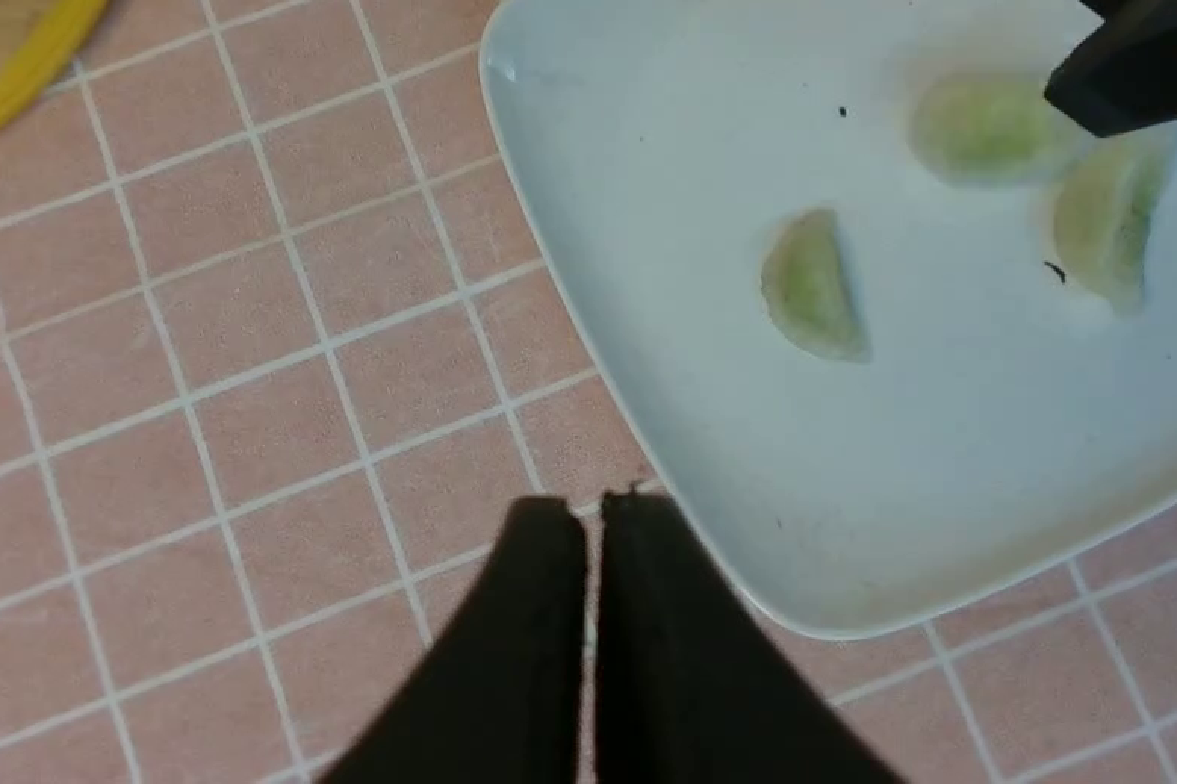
For the green dumpling at pixel (807, 297), the width is one inch.
Along the camera's viewing axis, the green dumpling at pixel (807, 297) is seventeen inches out.
